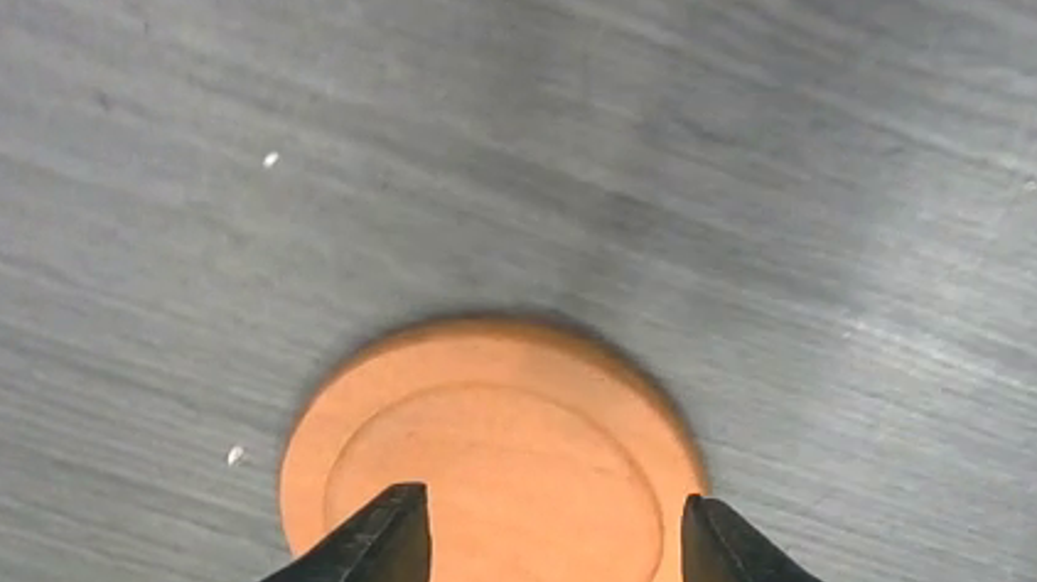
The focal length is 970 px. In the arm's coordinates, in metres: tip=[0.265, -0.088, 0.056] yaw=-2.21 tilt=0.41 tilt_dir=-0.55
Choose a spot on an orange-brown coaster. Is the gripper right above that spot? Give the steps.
Orange-brown coaster: at (556, 460)
Where the gripper would land: (561, 401)
Gap right in the image: about -0.001 m
Gap up in the image: about -0.014 m
Image right, in the arm's axes = (cos(yaw), sin(yaw)) = (cos(-2.21), sin(-2.21)) = (-0.597, -0.803)
Image up, in the arm's axes = (-sin(yaw), cos(yaw)) = (0.803, -0.597)
Move = gap right * image right + gap up * image up = -0.001 * (-0.597, -0.803) + (-0.014) * (0.803, -0.597) = (-0.011, 0.009) m
Target = tip + move = (0.265, -0.088) + (-0.011, 0.009) = (0.254, -0.079) m
Length of the move = sqrt((-0.011)^2 + 0.009^2) = 0.014 m
Lined up (within 0.02 m)? 0.014 < 0.02, so yes
